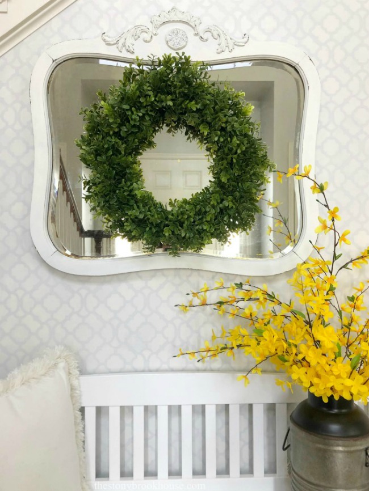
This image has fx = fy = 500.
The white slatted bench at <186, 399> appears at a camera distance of 1.32m.
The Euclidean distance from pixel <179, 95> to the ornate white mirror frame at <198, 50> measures 0.17m.
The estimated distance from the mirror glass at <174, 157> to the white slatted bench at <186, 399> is 0.64m.
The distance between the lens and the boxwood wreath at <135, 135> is 1.27m.
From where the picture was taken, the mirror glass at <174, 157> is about 1.34m away.
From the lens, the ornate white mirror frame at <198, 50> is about 1.34m away.
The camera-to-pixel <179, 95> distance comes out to 1.27m.
